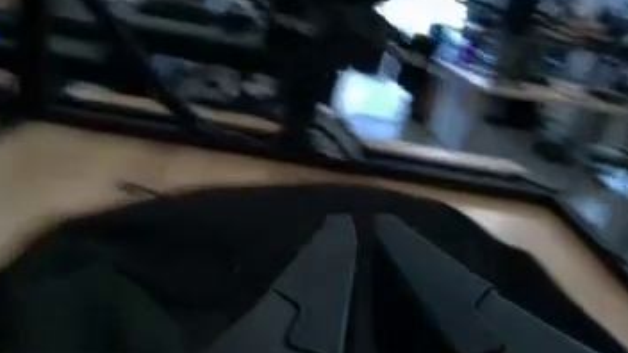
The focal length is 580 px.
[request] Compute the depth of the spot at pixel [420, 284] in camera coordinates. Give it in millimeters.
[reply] Roughly 77 millimeters from the viewpoint.
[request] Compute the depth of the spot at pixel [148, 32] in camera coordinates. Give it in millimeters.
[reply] Roughly 1127 millimeters from the viewpoint.
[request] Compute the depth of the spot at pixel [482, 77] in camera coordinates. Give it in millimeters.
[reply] Roughly 3430 millimeters from the viewpoint.
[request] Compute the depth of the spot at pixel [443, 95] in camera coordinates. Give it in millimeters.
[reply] Roughly 3740 millimeters from the viewpoint.
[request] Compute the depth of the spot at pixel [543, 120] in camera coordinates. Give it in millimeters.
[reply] Roughly 4685 millimeters from the viewpoint.
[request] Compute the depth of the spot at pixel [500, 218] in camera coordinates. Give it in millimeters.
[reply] Roughly 736 millimeters from the viewpoint.
